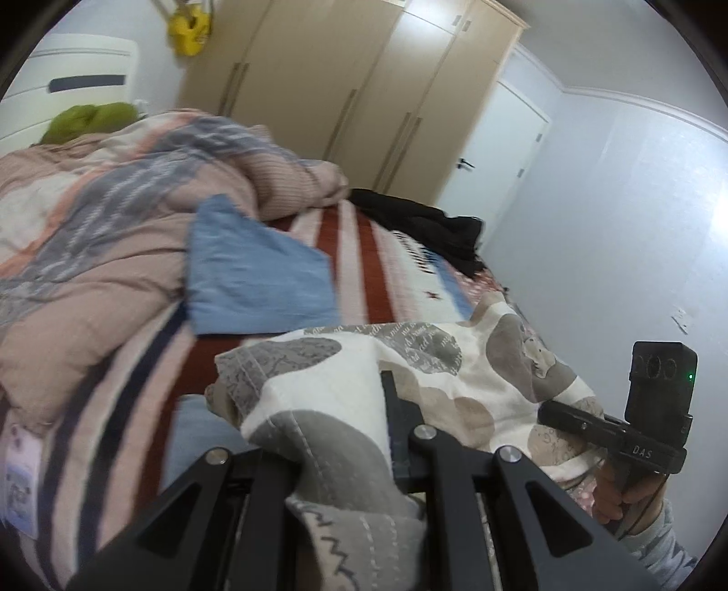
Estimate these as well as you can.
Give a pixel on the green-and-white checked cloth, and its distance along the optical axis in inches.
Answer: No green-and-white checked cloth in view, so I can't say.
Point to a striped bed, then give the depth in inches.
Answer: (355, 255), 30.8 inches
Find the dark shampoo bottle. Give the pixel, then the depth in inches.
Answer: This image doesn't seem to have a dark shampoo bottle in it.
